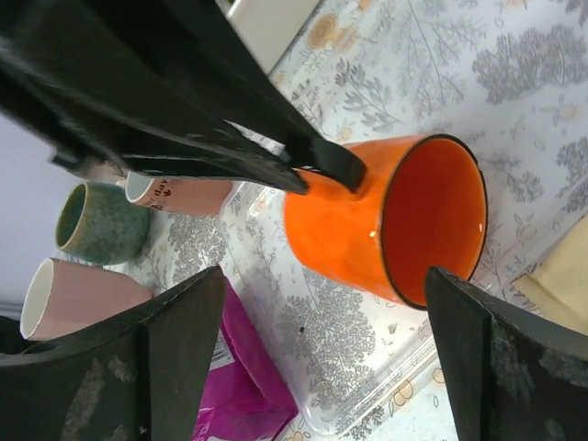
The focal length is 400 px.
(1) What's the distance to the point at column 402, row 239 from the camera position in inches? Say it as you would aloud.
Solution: Nine inches.
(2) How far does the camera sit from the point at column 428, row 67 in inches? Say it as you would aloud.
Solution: Twelve inches.
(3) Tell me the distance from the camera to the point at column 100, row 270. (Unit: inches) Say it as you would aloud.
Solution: Eighteen inches.
